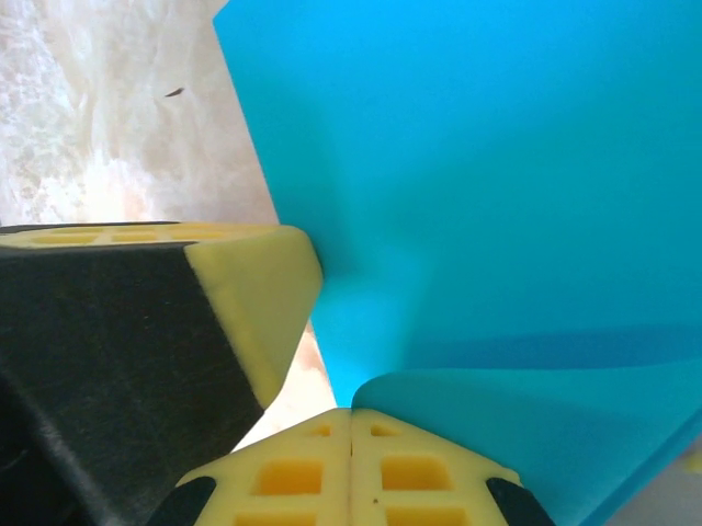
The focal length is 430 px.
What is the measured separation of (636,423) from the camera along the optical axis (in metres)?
0.064

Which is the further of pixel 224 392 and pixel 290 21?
pixel 290 21

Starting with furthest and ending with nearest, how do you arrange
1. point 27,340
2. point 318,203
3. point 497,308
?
point 318,203 > point 497,308 > point 27,340

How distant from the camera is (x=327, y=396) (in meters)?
0.121

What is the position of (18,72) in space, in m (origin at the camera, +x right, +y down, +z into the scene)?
(-0.208, -0.122, 0.267)

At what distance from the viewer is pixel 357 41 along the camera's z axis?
0.287 ft

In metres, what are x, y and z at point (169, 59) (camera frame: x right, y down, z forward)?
(-0.060, -0.068, 0.140)

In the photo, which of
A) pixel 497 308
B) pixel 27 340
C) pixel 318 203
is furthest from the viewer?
pixel 318 203

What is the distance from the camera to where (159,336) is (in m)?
0.065

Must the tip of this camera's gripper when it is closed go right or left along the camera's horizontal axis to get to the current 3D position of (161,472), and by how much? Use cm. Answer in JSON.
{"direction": "left", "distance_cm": 3.0}

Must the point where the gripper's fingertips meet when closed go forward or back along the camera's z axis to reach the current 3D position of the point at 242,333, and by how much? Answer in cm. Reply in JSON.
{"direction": "back", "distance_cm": 1.7}

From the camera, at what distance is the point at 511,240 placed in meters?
0.075

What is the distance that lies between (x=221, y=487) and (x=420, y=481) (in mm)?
32

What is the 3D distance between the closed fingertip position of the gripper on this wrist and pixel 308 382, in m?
0.036

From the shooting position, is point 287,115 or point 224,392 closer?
point 224,392

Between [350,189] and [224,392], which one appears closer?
[224,392]

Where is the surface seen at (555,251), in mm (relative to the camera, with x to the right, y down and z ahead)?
(33, -3, 70)

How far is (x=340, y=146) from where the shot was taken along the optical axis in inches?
3.81

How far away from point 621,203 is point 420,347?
0.158 ft

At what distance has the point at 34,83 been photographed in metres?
0.250

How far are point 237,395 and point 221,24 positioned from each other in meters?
0.099

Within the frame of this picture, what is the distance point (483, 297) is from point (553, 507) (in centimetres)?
3.7

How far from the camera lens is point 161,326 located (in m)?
0.066

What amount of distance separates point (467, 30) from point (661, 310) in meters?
0.054

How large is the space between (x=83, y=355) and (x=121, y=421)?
0.011 metres

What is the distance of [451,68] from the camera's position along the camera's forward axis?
0.075 metres

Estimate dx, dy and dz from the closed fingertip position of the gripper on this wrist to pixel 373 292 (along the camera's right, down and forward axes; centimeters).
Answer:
(0.4, -3.0, 0.7)
